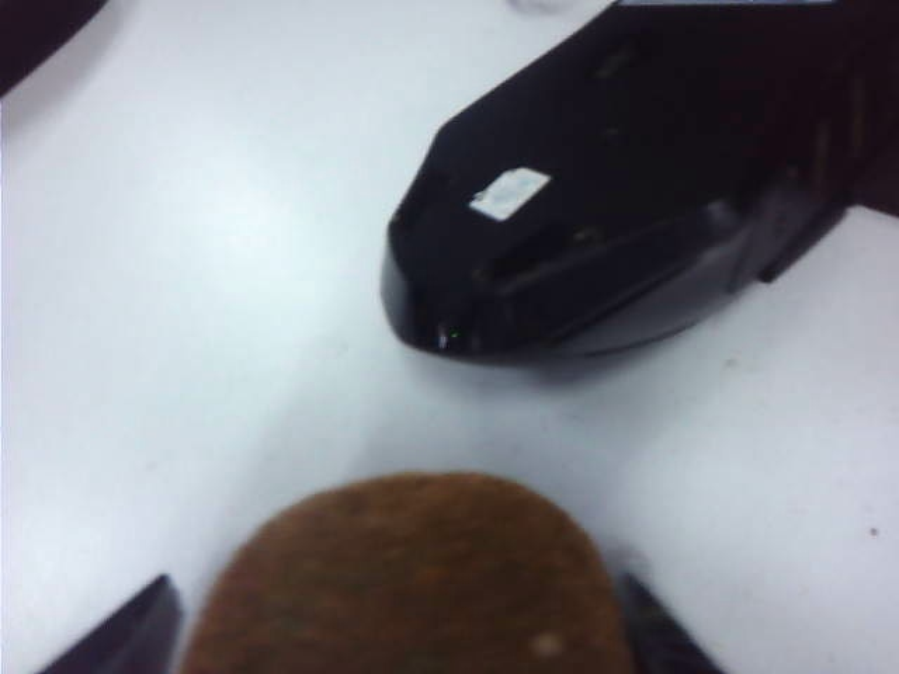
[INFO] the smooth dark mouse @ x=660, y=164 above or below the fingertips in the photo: above
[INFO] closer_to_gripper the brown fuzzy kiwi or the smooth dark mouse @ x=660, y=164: the brown fuzzy kiwi
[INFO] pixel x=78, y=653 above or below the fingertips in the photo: below
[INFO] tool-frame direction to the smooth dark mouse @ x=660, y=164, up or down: up
